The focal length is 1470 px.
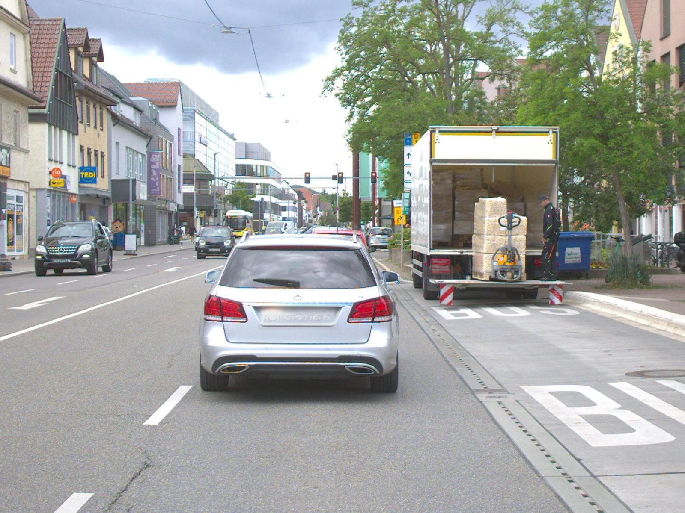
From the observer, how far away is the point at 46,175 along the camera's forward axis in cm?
6848

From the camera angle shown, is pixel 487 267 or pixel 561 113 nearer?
pixel 487 267

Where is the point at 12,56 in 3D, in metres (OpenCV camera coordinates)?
(-13.30, -8.01, 58.94)

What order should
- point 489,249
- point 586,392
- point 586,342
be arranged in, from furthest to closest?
point 489,249 > point 586,342 > point 586,392

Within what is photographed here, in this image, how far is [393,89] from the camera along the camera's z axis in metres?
79.1

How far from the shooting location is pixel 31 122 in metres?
62.8

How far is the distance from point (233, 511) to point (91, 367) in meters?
7.92

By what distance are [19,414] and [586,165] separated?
84.2ft

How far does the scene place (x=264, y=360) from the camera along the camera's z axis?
40.3ft

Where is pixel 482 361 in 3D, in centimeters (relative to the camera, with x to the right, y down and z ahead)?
(163, 122, 1708)

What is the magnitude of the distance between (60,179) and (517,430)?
5917 cm

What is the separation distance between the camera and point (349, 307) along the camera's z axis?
40.7 ft

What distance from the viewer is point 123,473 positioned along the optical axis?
9.24 meters

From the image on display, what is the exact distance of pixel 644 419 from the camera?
38.8 feet

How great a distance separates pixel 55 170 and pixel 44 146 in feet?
3.94

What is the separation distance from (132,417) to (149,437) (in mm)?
1140

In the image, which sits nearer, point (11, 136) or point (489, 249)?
point (489, 249)

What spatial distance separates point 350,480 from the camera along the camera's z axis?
906cm

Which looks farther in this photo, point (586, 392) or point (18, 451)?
point (586, 392)

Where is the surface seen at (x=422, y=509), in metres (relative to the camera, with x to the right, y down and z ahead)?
(0.44, 1.40, 8.14)

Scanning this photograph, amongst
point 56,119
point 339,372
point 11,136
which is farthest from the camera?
point 56,119

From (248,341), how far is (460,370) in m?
4.32

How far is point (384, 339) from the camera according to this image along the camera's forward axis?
12404 mm
